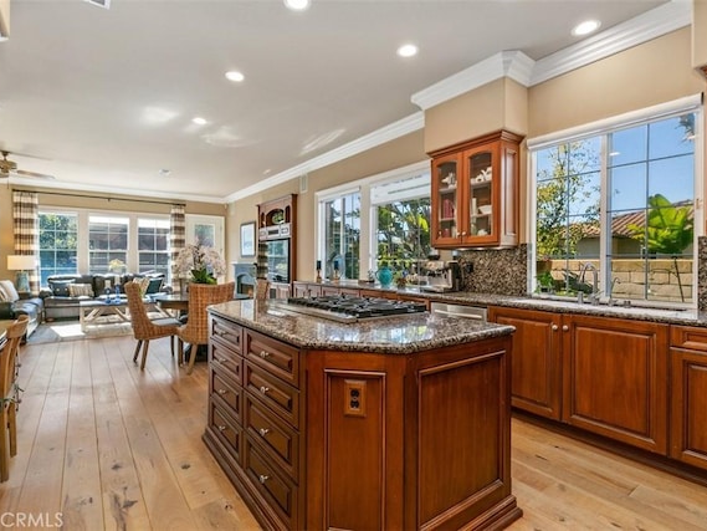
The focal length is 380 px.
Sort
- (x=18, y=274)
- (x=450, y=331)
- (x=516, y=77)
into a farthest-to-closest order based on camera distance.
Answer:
(x=18, y=274) → (x=516, y=77) → (x=450, y=331)

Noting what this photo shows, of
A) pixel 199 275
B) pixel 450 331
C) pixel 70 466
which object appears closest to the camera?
pixel 450 331

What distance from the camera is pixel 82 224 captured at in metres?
7.82

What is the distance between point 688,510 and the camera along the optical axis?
1938 millimetres

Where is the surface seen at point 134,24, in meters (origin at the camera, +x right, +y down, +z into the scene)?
(-1.48, -1.63, 2.54)

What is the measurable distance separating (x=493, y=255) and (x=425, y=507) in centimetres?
255

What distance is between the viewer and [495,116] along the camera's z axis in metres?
3.22

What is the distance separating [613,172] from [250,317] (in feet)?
9.32

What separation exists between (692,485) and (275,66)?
153 inches

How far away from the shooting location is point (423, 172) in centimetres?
429

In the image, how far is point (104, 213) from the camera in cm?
805

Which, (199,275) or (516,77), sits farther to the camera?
(199,275)

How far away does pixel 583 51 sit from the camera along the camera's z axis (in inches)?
116

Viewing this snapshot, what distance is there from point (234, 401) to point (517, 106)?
3.13m

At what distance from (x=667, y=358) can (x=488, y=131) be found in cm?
204

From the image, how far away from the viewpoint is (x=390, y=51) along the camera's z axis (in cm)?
296

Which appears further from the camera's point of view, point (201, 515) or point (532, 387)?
point (532, 387)

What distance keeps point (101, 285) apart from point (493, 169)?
7.64 m

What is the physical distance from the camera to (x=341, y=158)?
5.55 metres

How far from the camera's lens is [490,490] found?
5.75 ft

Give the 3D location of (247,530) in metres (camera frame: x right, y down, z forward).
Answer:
(-0.47, 1.18, 1.70)

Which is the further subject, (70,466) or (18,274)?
(18,274)

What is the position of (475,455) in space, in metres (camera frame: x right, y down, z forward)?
(0.52, 0.82, 1.68)
